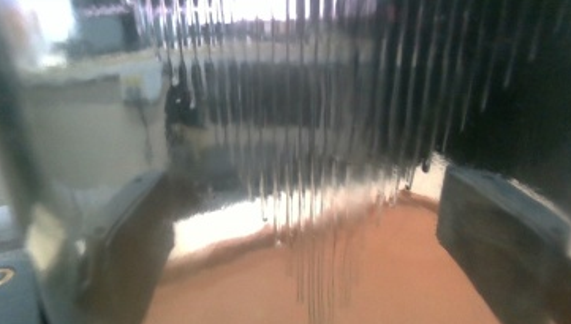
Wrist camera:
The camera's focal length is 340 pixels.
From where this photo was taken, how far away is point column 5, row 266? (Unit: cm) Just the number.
7
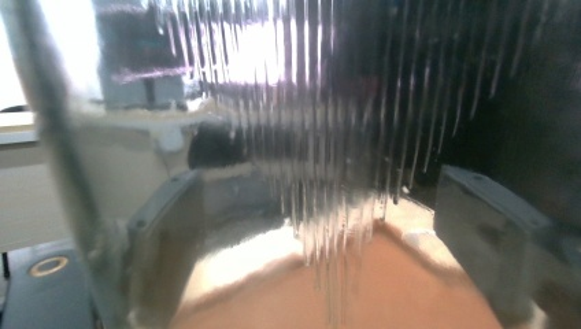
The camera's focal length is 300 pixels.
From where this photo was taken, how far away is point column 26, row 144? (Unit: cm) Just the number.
109
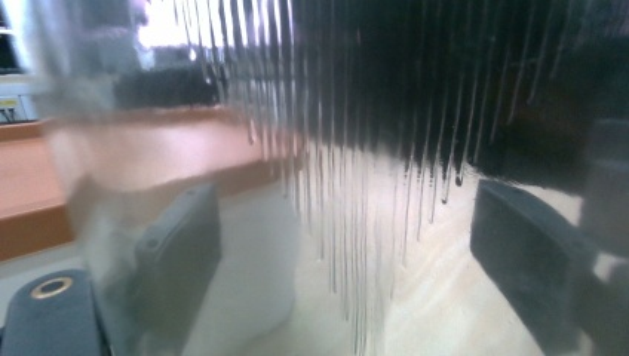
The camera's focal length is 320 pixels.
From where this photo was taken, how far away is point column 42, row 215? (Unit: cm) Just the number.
9
